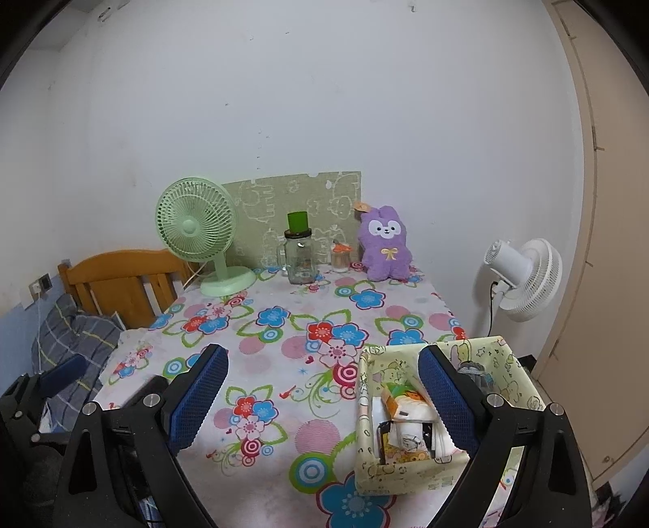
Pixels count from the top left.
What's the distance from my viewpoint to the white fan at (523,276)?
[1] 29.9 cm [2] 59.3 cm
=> [2]
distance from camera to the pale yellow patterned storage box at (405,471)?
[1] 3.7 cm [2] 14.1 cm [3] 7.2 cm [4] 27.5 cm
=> [2]
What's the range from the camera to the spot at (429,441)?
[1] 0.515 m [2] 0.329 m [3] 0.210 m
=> [3]
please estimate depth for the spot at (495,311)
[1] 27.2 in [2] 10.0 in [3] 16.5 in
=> [1]
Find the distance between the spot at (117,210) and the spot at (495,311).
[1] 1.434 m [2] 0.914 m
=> [1]
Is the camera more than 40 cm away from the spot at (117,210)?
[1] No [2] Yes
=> [2]
